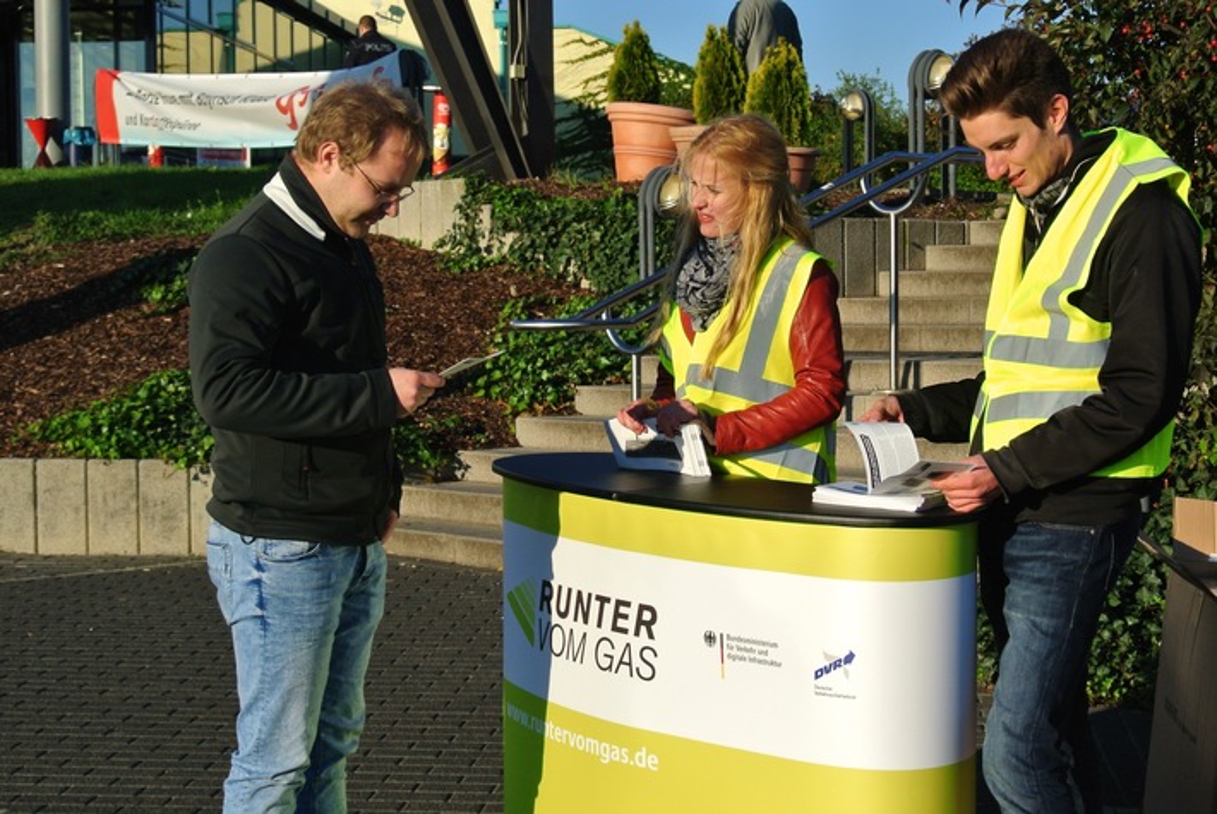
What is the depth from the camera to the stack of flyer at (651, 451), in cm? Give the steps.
Edges: (609, 442), (707, 451)
Real size parallel to the image plane ≈ 24.6 cm
Size in the image = sqrt((707 - 609)^2 + (451 - 442)^2) = 98 px
Focal length ≈ 1670 px
Distance from the camera = focal length * real size / size in the image = 1670 * 24.6 / 98 = 419.2 cm
